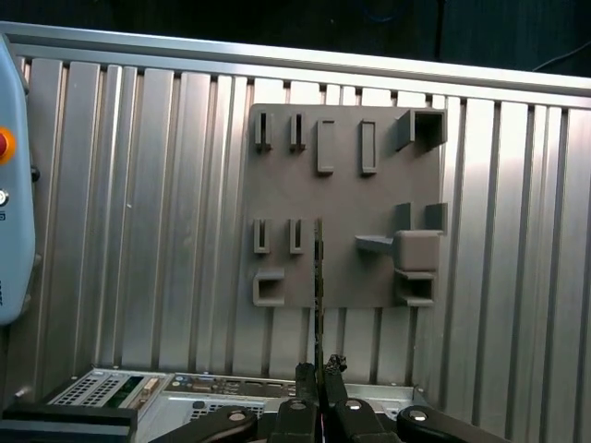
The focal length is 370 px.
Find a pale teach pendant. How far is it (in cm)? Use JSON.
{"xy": [14, 212], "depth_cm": 34.4}
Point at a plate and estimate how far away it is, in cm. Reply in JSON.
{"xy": [342, 194], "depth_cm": 39.3}
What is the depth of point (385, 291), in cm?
39.4
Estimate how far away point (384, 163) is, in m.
0.395
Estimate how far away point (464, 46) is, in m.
1.268
